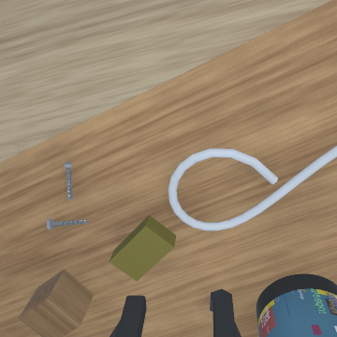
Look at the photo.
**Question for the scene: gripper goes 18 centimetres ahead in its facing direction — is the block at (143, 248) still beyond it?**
No.

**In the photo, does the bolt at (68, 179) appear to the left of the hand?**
Yes.

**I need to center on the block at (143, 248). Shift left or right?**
Left.

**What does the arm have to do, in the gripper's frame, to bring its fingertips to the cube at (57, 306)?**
Left: 8.8 centimetres, then down: 7.2 centimetres, then forward: 6.4 centimetres.

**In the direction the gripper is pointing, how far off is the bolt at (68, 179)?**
9.1 centimetres.

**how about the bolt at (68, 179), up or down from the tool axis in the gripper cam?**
Up.

